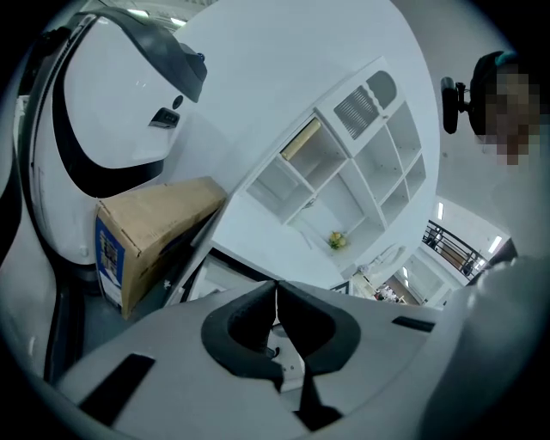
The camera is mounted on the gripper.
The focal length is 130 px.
### how far pixel 264,163 from pixel 321,213
Give it in metres. Leave out the unit.
0.667

### What's the camera depth reading for pixel 333,183, in metres? Leave out the unit.
0.931

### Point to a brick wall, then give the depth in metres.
brick wall not found

### Find a white wall shelf and give the pixel.
362,163

